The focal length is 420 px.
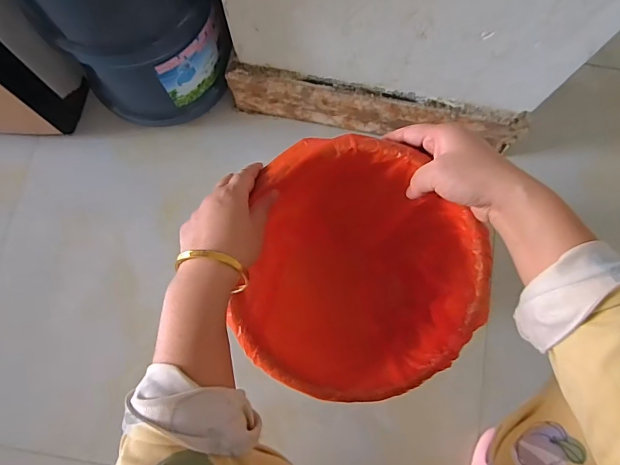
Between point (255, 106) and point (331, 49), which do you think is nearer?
point (331, 49)

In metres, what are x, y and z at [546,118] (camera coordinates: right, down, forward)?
(0.472, -0.228, 0.835)

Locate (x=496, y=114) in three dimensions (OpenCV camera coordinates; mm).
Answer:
(282, -179, 632)

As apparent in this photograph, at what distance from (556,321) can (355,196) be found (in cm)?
30.6

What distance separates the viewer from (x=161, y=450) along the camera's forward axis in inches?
10.78

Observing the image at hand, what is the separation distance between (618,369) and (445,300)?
17.7 cm

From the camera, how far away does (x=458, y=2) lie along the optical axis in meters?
0.452

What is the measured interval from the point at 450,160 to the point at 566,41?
278 mm

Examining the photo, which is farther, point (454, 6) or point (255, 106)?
point (255, 106)

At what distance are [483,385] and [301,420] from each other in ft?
0.931

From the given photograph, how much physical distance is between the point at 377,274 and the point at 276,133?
0.323m

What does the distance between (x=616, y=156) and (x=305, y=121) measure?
1.940 ft

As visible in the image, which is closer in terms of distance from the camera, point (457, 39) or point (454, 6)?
point (454, 6)

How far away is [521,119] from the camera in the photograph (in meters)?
0.630

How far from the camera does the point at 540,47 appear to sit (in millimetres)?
498

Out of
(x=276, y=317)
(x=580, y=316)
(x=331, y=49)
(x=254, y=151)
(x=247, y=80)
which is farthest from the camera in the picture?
(x=254, y=151)

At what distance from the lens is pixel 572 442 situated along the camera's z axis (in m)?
0.321

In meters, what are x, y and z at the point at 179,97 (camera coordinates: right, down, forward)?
(-0.202, -0.209, 0.647)

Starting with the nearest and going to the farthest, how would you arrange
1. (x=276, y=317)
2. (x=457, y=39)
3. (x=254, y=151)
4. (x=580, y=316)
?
(x=580, y=316), (x=276, y=317), (x=457, y=39), (x=254, y=151)

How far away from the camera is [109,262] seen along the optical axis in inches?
27.54

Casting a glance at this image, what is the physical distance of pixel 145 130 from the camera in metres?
0.725

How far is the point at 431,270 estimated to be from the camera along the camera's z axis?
0.476 m

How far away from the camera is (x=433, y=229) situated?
479 mm
